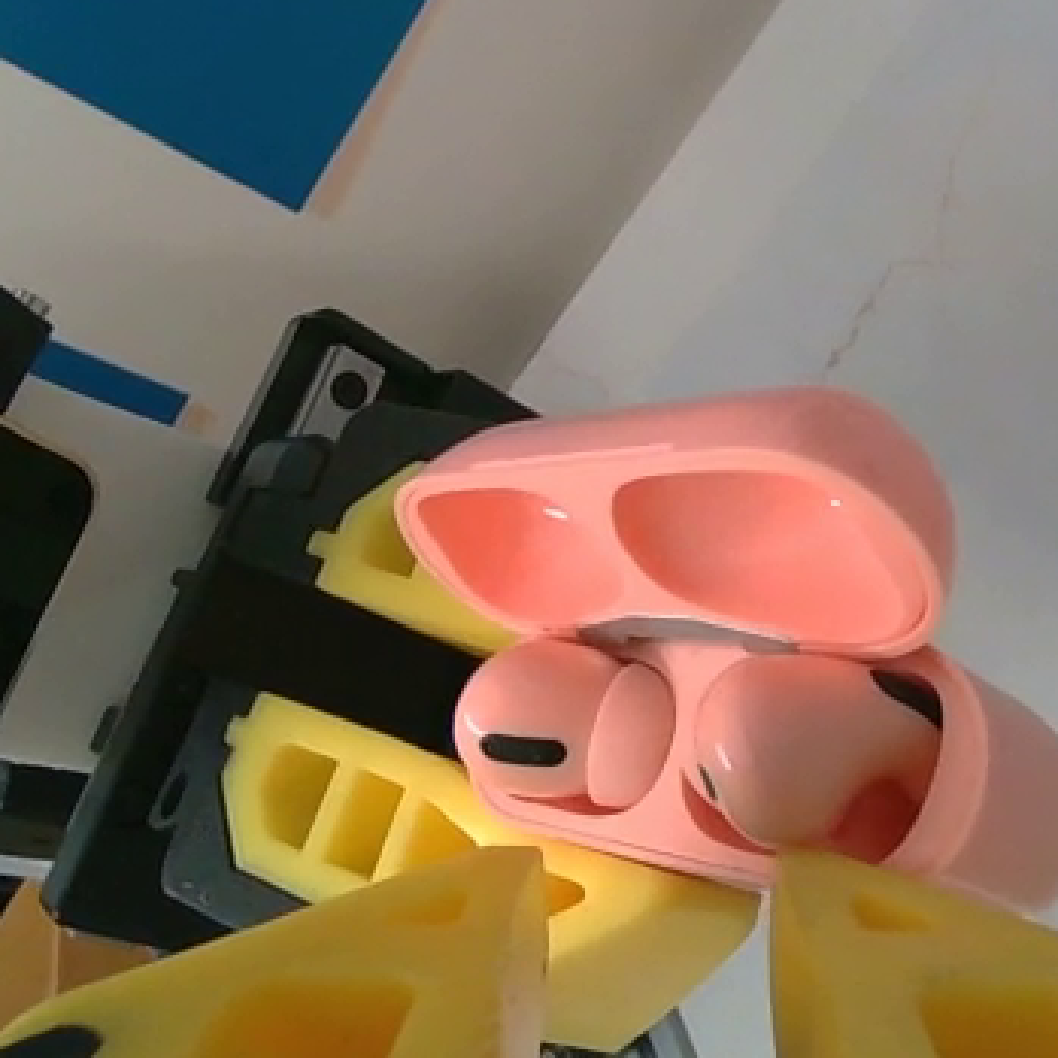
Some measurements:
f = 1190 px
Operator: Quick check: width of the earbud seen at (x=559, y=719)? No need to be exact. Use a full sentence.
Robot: The breadth of the earbud seen at (x=559, y=719) is about 20 millimetres.
